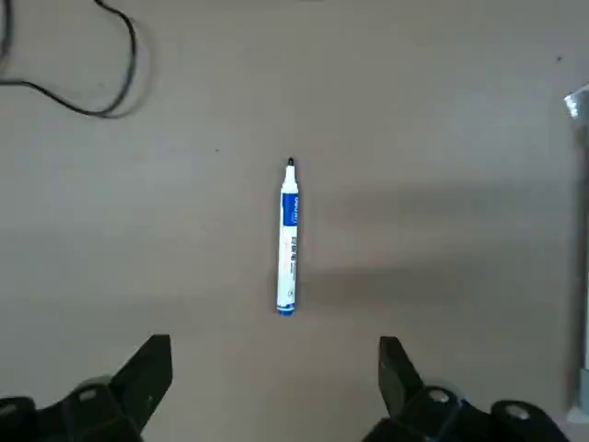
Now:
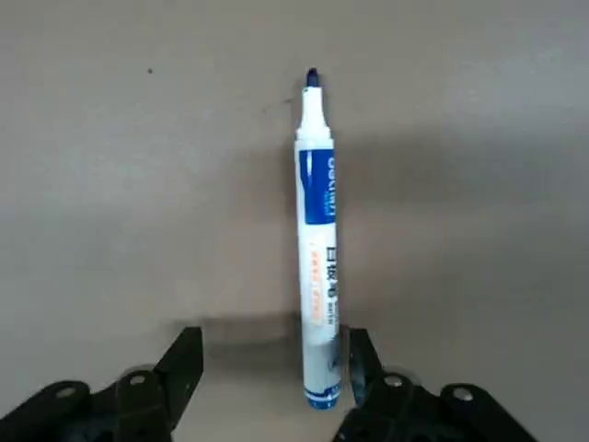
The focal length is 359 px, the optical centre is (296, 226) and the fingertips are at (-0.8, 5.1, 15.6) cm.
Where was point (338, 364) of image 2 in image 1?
[293, 293]
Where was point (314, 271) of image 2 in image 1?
[285, 248]
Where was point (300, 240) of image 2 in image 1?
[280, 236]
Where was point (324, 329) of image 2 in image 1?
[288, 276]
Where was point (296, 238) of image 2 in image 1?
[278, 235]
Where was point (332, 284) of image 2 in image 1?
[293, 254]
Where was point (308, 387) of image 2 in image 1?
[279, 304]
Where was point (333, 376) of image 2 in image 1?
[290, 299]
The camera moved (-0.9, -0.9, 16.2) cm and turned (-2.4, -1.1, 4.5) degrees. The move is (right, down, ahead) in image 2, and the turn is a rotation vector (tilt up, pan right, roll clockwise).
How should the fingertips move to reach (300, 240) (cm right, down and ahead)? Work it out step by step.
Same point in image 1: (280, 236)
Lens distortion: small
Corrected for the turn = (280, 236) rotated by (2.4, 1.1, -4.5) degrees = (287, 222)
Parallax in y = 222 - 240 = -18 px
Pixels from centre = 222 - 226 = -4 px
Depth = (focal length * move down - pixels from centre * move ahead) / parallax = (359 * (-0.9) - (-4) * 16.2) / (-18) = (-323.1 - (-64.8)) / (-18) = -258.3 / (-18) = 14.4 cm
Right of the camera = (x - centre x) * depth / focal length = (300 - 296) * 14.4 / 359 = 0.2 cm
Down from the camera = (y - centre y) * depth / focal length = (240 - 226) * 14.4 / 359 = 0.6 cm
From the fingertips = (right, down, depth) - fingertips = (0.2, 0.6, 14.4) - (-0.8, 5.1, 15.6) = (1.0, -4.5, -1.2) cm
Between the fingers? no
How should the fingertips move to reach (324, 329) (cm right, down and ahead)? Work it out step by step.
Same point in image 1: (288, 276)
Lens distortion: small
Corrected for the turn = (288, 276) rotated by (2.4, 1.1, -4.5) degrees = (298, 261)
Parallax in y = 261 - 329 = -68 px
Pixels from centre = 261 - 226 = 35 px
Depth = (focal length * move down - pixels from centre * move ahead) / parallax = (359 * (-0.9) - 35 * 16.2) / (-68) = (-323.1 - 567) / (-68) = -890.1 / (-68) = 13.1 cm
Right of the camera = (x - centre x) * depth / focal length = (324 - 296) * 13.1 / 359 = 1.0 cm
Down from the camera = (y - centre y) * depth / focal length = (329 - 226) * 13.1 / 359 = 3.8 cm
From the fingertips = (right, down, depth) - fingertips = (1.0, 3.8, 13.1) - (-0.8, 5.1, 15.6) = (1.8, -1.3, -2.5) cm
Between the fingers? maybe
